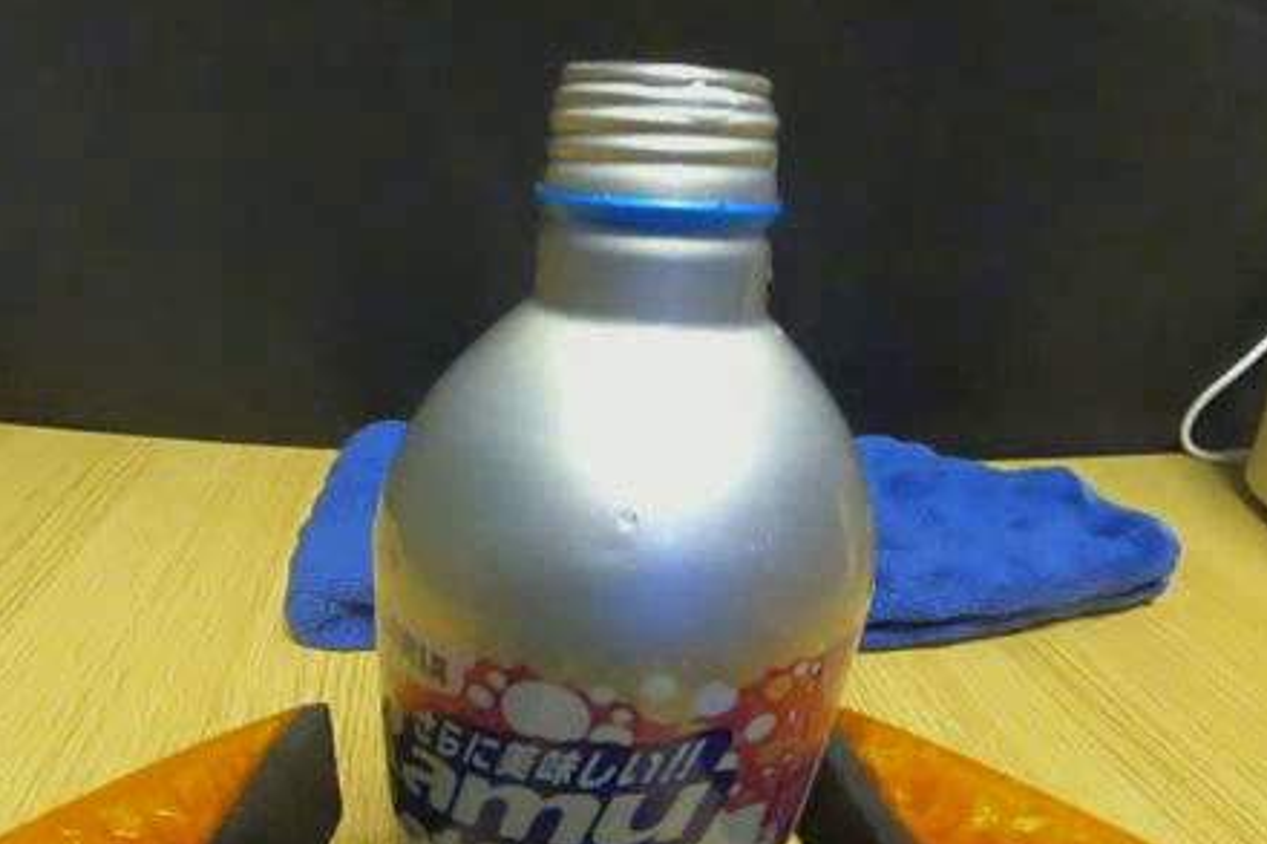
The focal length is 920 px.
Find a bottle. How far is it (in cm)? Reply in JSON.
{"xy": [626, 531], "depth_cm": 8.6}
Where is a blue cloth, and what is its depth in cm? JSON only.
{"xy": [1012, 554], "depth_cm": 30.1}
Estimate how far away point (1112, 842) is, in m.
0.09
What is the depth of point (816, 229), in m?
0.39
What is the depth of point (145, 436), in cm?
42.9
